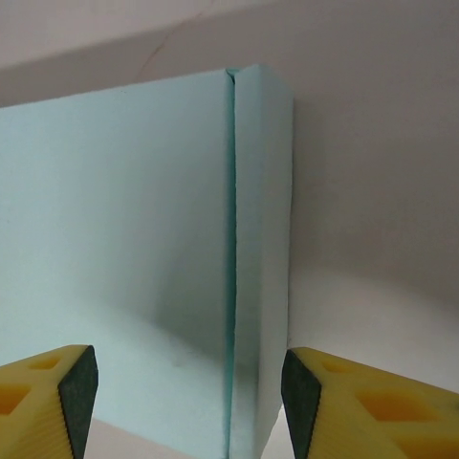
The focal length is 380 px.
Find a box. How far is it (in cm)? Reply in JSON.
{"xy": [81, 229], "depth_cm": 11.6}
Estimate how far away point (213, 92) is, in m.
0.089
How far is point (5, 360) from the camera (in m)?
0.146
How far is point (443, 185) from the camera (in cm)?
10.2
